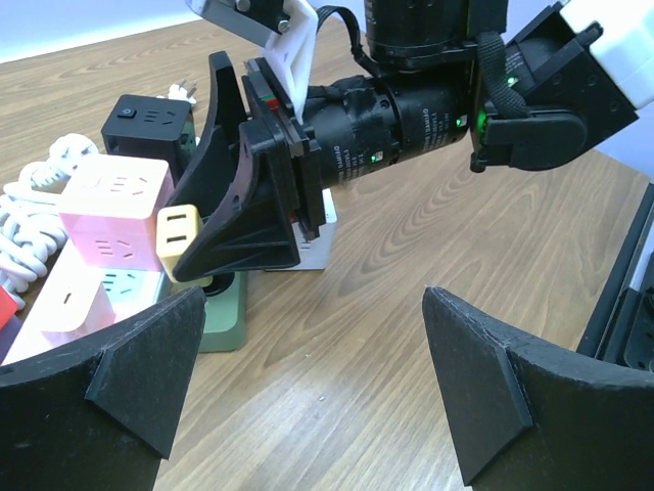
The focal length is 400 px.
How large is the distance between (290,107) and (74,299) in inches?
6.53

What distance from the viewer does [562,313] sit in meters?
0.38

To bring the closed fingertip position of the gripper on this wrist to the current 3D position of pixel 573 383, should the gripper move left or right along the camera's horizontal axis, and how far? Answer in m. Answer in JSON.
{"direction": "right", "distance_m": 0.043}

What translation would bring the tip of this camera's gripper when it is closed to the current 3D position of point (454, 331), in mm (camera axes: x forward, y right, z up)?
(-32, 42, -7)

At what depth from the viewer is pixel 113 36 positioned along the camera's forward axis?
0.58 metres

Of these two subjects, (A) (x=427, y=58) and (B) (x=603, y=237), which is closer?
(A) (x=427, y=58)

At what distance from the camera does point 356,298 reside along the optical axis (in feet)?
1.15

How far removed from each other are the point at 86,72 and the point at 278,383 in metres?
0.48

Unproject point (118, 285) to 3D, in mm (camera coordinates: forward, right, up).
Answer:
(285, -152, -25)

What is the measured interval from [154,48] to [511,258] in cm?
55.8

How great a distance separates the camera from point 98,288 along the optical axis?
23.7 cm

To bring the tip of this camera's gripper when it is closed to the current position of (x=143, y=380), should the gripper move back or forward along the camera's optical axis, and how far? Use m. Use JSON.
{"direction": "back", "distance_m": 0.048}

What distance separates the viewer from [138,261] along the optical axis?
28.9cm

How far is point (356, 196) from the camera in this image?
43.5cm

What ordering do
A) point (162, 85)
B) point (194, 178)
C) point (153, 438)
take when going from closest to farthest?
1. point (153, 438)
2. point (194, 178)
3. point (162, 85)

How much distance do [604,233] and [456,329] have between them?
0.45 m

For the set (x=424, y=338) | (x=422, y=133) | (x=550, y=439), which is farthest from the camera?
(x=424, y=338)

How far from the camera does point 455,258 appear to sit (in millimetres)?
401

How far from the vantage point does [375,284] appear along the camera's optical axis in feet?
1.19

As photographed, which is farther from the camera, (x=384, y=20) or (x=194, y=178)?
(x=194, y=178)

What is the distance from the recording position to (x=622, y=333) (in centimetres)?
36.0

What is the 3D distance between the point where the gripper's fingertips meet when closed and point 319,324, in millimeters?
184

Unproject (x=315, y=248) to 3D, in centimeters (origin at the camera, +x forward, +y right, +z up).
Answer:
(33.7, -1.2, 0.3)

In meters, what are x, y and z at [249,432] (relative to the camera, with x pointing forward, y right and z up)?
(0.266, -0.054, -0.121)

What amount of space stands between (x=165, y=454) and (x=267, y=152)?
4.83 inches

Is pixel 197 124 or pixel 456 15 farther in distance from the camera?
pixel 197 124

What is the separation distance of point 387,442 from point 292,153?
20.8cm
